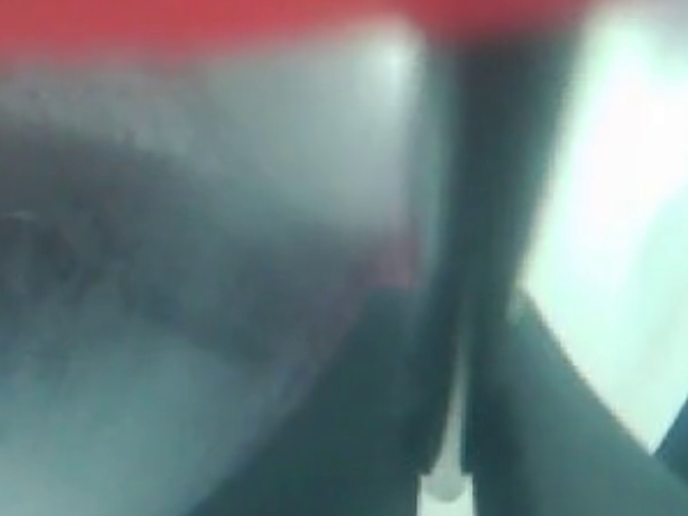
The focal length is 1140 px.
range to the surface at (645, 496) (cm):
7.8
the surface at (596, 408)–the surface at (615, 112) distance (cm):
10.2
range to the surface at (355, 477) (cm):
8.2
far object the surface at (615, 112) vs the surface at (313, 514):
surface at (615, 112)
